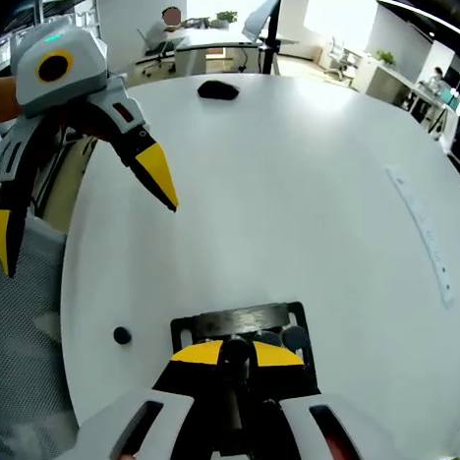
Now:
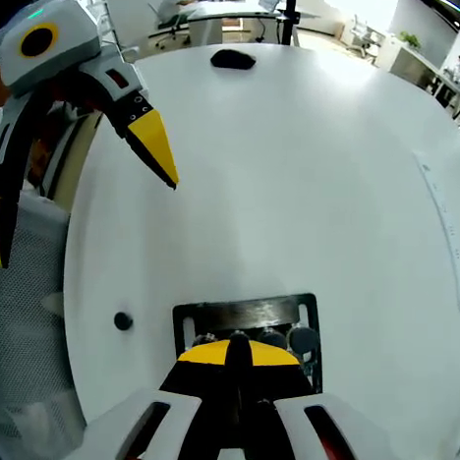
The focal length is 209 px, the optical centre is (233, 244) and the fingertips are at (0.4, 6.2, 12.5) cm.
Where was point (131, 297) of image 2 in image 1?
[124, 310]
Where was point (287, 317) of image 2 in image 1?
[278, 320]
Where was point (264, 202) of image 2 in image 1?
[250, 221]
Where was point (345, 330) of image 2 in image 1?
[333, 333]
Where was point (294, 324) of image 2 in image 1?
[285, 326]
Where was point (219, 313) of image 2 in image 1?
[215, 320]
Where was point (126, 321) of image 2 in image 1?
[125, 335]
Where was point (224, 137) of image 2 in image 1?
[213, 163]
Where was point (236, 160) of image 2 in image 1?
[224, 184]
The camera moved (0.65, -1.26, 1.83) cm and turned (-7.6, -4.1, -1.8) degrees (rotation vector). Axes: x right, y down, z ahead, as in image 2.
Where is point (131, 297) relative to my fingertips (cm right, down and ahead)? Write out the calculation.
In image 1: (124, 310)
Lens distortion: too large to triangulate
Depth ~ 19.4 cm
Right of the camera ~ -10.6 cm
Down from the camera ~ 5.5 cm
From the fingertips = (right, down, depth) - fingertips = (-10.6, 5.5, 19.4) - (0.4, 6.2, 12.5) = (-11.0, -0.7, 6.9) cm
Is that point where the fingertips would close? no
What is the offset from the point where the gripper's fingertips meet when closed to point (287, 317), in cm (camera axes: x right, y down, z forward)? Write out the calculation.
In image 1: (278, 320)
Lens distortion: small
Without the rotation = (278, 320) rotated by (7.6, 4.1, 1.8) degrees = (290, 292)
Shift in y = 292 - 317 = -25 px
Pixels from centre = 292 - 244 = 48 px
Depth = (focal length * move down - pixels from centre * move ahead) / shift = (209 * (-1.26) - 48 * 1.83) / (-25) = (-263.34 - 87.84) / (-25) = -351.18 / (-25) = 14.0 cm
Right of the camera ~ 3.9 cm
Down from the camera ~ 5.3 cm
From the fingertips = (right, down, depth) - fingertips = (3.9, 5.3, 14.0) - (0.4, 6.2, 12.5) = (3.5, -0.9, 1.5) cm
Is that point where the fingertips would close? maybe
